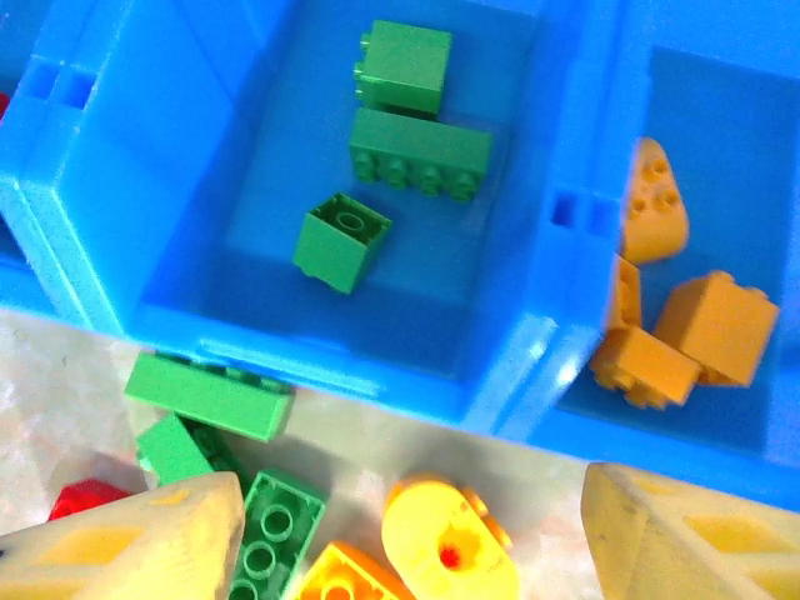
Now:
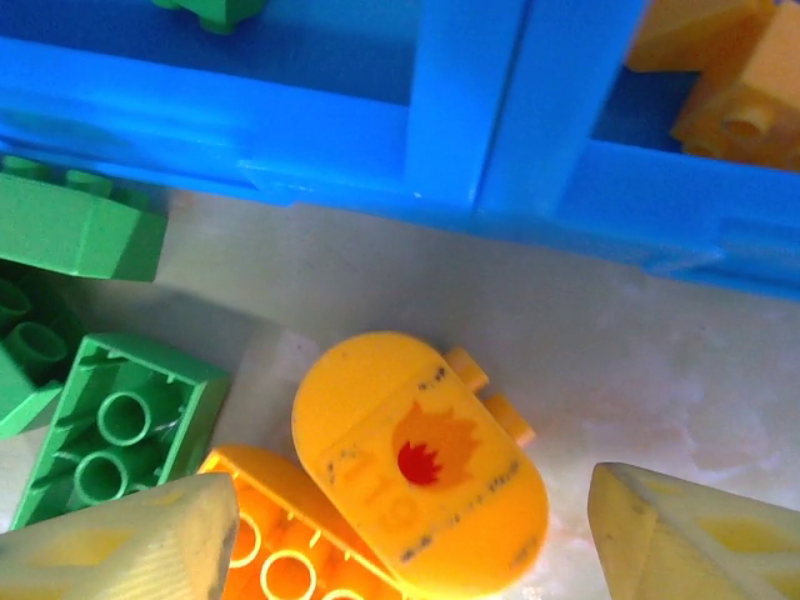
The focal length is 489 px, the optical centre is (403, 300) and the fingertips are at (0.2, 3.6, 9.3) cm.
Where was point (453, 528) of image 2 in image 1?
[467, 594]
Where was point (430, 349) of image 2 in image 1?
[459, 494]
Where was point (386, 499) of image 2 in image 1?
[432, 577]
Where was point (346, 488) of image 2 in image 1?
[411, 570]
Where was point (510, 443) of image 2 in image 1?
[499, 548]
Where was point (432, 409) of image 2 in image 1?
[459, 527]
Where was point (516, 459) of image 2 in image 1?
[502, 556]
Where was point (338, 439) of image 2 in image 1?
[408, 542]
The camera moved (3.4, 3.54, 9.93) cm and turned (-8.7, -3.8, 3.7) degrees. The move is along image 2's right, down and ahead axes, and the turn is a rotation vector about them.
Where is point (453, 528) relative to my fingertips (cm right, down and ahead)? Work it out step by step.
Match in image 1: (467, 594)
Lens distortion: small
Without the rotation = (467, 594) rotated by (8.7, 3.8, -3.7) degrees = (510, 498)
Shift in x = 510 - 453 = 57 px
Pixels from centre = 510 - 403 = 107 px
Depth = (focal length × move right - pixels from centre × move ahead) / shift = (489 × 3.4 - 107 × 9.93) / 57 = (1662.6 - 1062.51) / 57 = 600.09 / 57 = 10.5 cm
Right of the camera = (x - centre x) × depth / focal length = (453 - 403) × 10.5 / 489 = 1.1 cm
Down from the camera = (y - centre y) × depth / focal length = (528 - 300) × 10.5 / 489 = 4.9 cm
Offset = (right, down, depth) - fingertips = (1.1, 4.9, 10.5) - (0.2, 3.6, 9.3) = (0.9, 1.3, 1.2) cm
Between the fingers? maybe
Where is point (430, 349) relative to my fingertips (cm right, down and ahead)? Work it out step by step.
Match in image 1: (459, 494)
Lens distortion: small
Without the rotation = (459, 494) rotated by (8.7, 3.8, -3.7) degrees = (499, 409)
Shift in x = 499 - 430 = 69 px
Pixels from centre = 499 - 403 = 96 px
Depth = (focal length × move right - pixels from centre × move ahead) / shift = (489 × 3.4 - 96 × 9.93) / 69 = (1662.6 - 953.28) / 69 = 709.32 / 69 = 10.3 cm
Right of the camera = (x - centre x) × depth / focal length = (430 - 403) × 10.3 / 489 = 0.6 cm
Down from the camera = (y - centre y) × depth / focal length = (349 - 300) × 10.3 / 489 = 1.0 cm
Offset = (right, down, depth) - fingertips = (0.6, 1.0, 10.3) - (0.2, 3.6, 9.3) = (0.4, -2.6, 1.0) cm
Between the fingers? no
